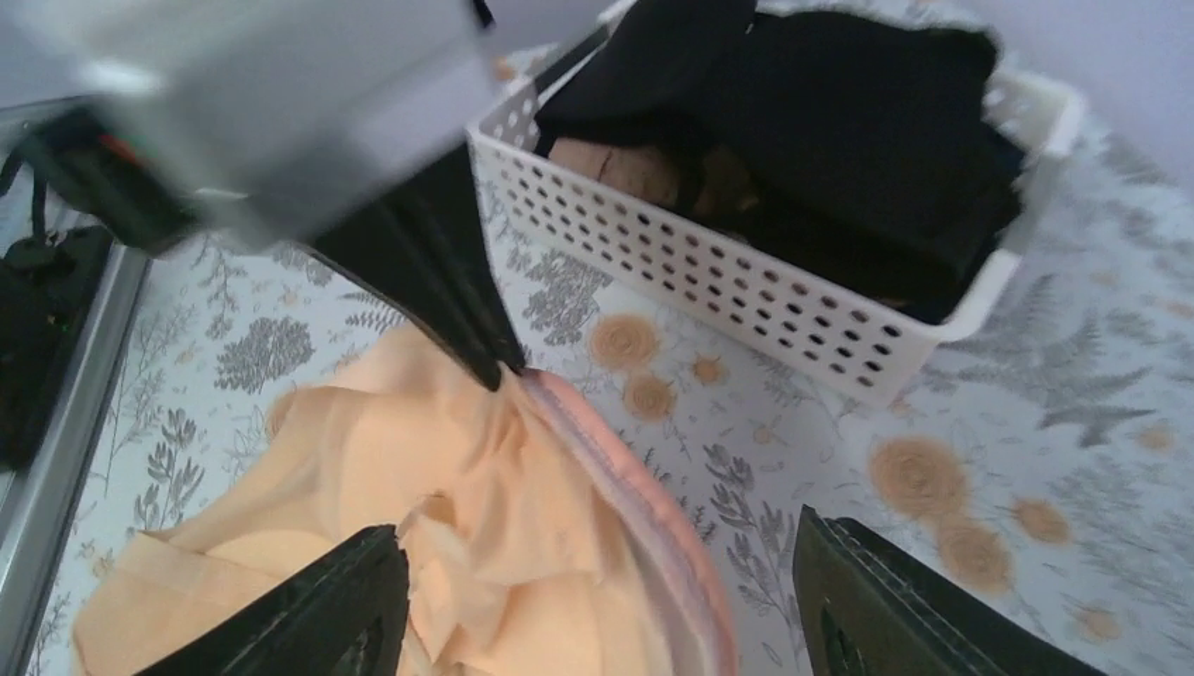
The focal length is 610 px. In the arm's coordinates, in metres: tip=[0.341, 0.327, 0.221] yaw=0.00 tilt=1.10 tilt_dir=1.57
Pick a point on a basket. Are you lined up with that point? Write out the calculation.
Basket: at (839, 337)
Where the gripper would land if lowered straight down: (620, 657)
Gap right in the picture: about 0.108 m
Gap up in the picture: about 0.153 m
Picture right, in the arm's axes = (cos(yaw), sin(yaw)) = (cos(0.00), sin(0.00)) = (1.000, 0.000)
Picture up, in the arm's axes = (-sin(yaw), cos(yaw)) = (0.000, 1.000)
Move = gap right * picture right + gap up * picture up = 0.108 * (1.000, 0.000) + 0.153 * (0.000, 1.000) = (0.108, 0.153) m
Target = tip + move = (0.341, 0.327) + (0.108, 0.153) = (0.449, 0.480) m
Distance to move = sqrt(0.108^2 + 0.153^2) = 0.187 m
Lined up (within 0.02 m)? 0.187 >= 0.02, so no
